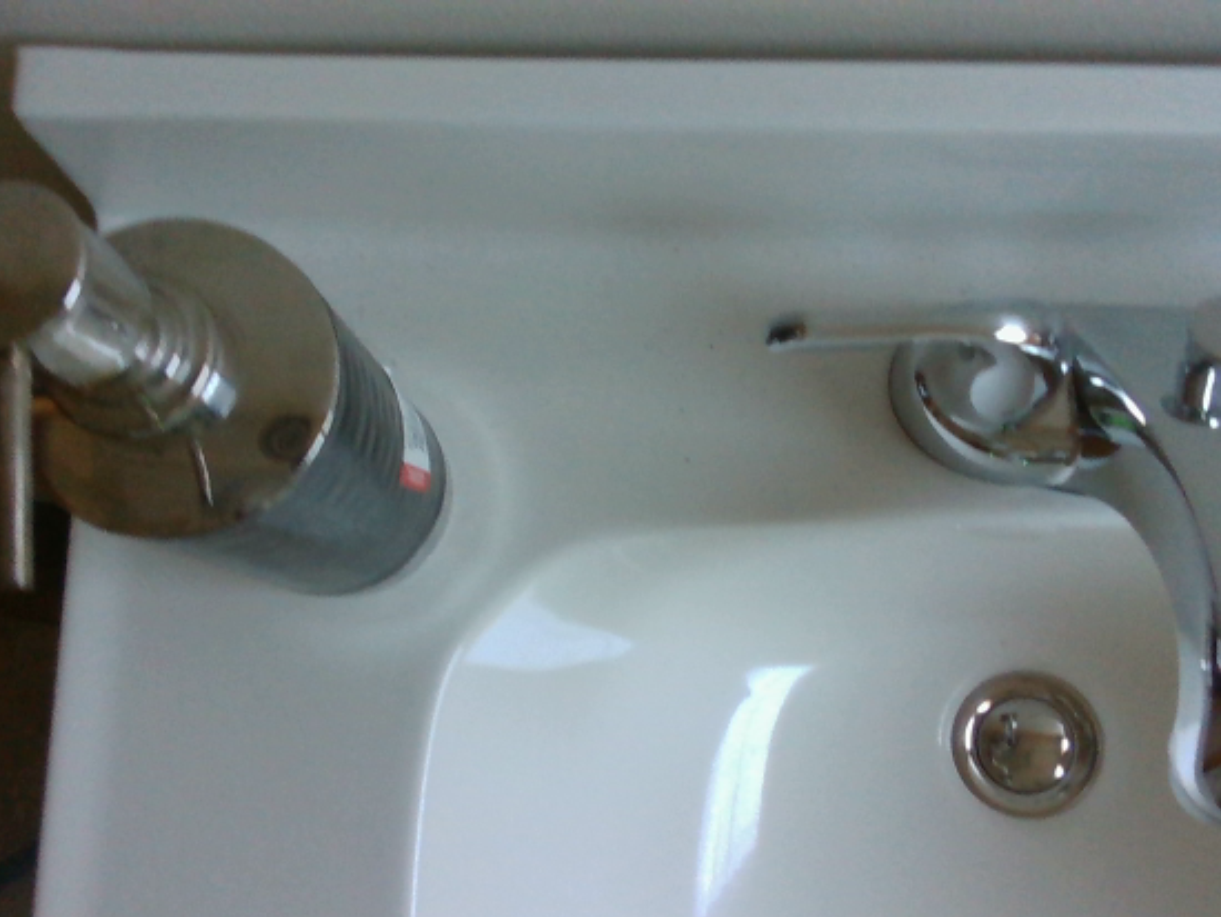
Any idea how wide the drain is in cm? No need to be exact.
approximately 6 cm

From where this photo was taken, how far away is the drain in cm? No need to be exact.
approximately 51 cm

